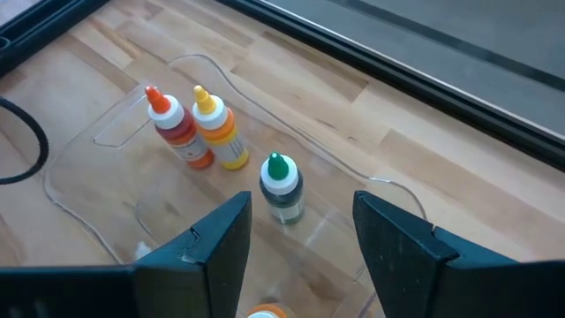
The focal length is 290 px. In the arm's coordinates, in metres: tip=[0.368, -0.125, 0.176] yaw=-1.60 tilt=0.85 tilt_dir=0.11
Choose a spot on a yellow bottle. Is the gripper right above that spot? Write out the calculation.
Yellow bottle: at (214, 117)
Spot straight below the gripper: (322, 267)
Gap right in the image ≈ -0.079 m
Gap up in the image ≈ 0.107 m
Image right, in the arm's axes = (cos(yaw), sin(yaw)) = (cos(-1.60), sin(-1.60)) = (-0.029, -1.000)
Image up, in the arm's axes = (-sin(yaw), cos(yaw)) = (1.000, -0.029)
Move = gap right * image right + gap up * image up = -0.079 * (-0.029, -1.000) + 0.107 * (1.000, -0.029) = (0.109, 0.076) m
Goal = tip + move = (0.368, -0.125) + (0.109, 0.076) = (0.477, -0.049) m
Length of the move = sqrt(0.109^2 + 0.076^2) = 0.133 m
Lined up (within 0.02 m)? 0.133 >= 0.02, so no
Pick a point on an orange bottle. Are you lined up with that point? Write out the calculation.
Orange bottle: at (173, 120)
Spot straight below the gripper: (322, 267)
Gap right in the image ≈ -0.118 m
Gap up in the image ≈ 0.110 m
Image right, in the arm's axes = (cos(yaw), sin(yaw)) = (cos(-1.60), sin(-1.60)) = (-0.029, -1.000)
Image up, in the arm's axes = (-sin(yaw), cos(yaw)) = (1.000, -0.029)
Move = gap right * image right + gap up * image up = -0.118 * (-0.029, -1.000) + 0.110 * (1.000, -0.029) = (0.113, 0.115) m
Goal = tip + move = (0.368, -0.125) + (0.113, 0.115) = (0.481, -0.010) m
Length of the move = sqrt(0.113^2 + 0.115^2) = 0.161 m
Lined up (within 0.02 m)? 0.161 >= 0.02, so no
